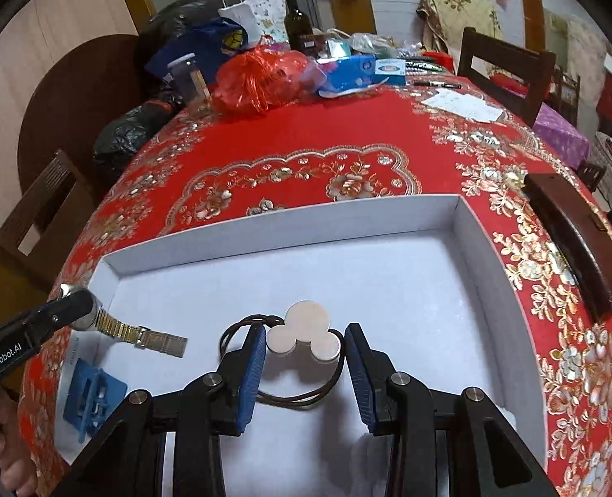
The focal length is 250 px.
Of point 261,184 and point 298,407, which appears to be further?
point 261,184

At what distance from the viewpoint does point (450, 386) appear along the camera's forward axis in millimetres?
110

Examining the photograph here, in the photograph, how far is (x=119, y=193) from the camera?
382 millimetres

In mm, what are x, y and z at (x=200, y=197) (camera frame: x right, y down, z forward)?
(-125, -63, 283)

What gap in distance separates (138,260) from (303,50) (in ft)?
2.287

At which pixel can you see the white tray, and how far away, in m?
[479, 246], 0.138 m

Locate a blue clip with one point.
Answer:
(92, 392)

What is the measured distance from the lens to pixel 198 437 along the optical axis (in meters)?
0.047

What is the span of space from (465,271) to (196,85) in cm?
67.7

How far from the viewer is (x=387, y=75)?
1.423ft

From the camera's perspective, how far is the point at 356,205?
0.563 ft

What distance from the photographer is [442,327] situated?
5.28 inches

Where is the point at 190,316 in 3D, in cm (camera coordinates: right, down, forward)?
(-8.8, 5.1, 17.5)

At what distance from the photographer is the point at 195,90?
1.699 ft

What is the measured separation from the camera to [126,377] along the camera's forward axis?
148 millimetres

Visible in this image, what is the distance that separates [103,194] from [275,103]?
0.684 meters

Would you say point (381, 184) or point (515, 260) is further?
point (381, 184)

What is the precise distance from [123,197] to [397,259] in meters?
0.447

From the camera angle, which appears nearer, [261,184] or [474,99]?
[261,184]
